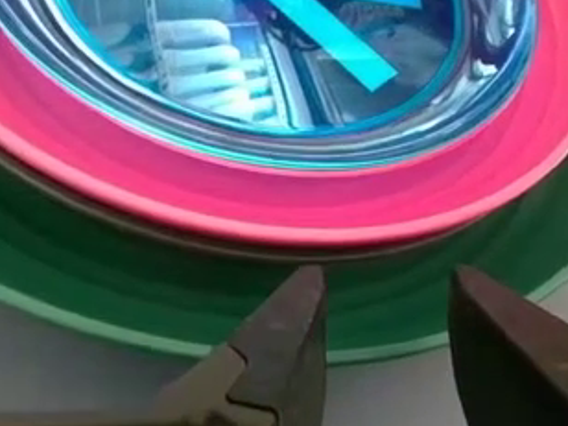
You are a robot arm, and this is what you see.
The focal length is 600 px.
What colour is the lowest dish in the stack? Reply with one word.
Green

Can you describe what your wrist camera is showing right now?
A shiny, reflective round object sits in a pink dish, which is stacked on a larger green dish. They rest on a pale grey surface, and the two tips of a gripper reach in from the bottom of the view.

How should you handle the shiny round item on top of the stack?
Grip it gently by the rim and lift it slowly, so it doesn't slip or get scratched.

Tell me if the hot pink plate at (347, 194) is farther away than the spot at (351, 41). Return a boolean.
false

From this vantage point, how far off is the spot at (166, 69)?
138 millimetres

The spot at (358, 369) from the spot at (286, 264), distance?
45 millimetres

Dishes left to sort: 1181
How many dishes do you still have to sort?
I still have 1181 dishes to sort.

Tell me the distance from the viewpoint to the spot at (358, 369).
152 millimetres

